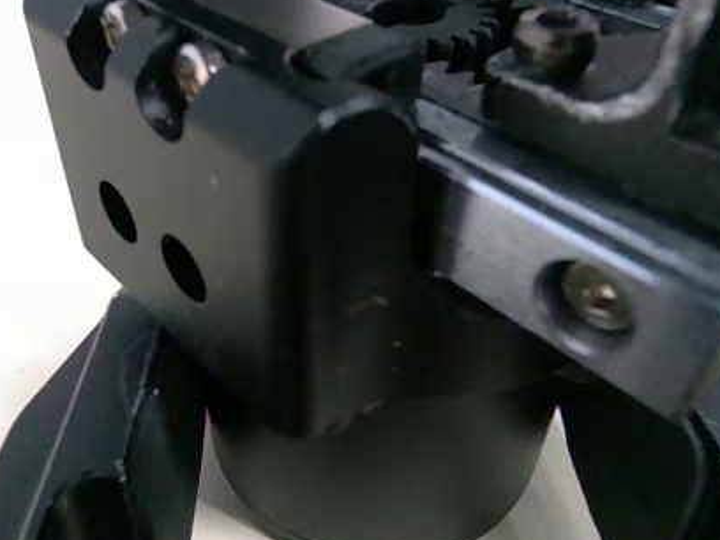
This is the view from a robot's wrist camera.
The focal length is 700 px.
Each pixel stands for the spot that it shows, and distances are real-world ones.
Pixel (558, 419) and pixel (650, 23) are 5.9 centimeters apart.
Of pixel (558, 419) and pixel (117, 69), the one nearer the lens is pixel (117, 69).
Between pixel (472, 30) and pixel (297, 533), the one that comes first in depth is pixel (472, 30).
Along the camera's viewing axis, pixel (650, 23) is 6.4 centimeters out.
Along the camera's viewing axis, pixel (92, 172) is 6.3 centimeters out.
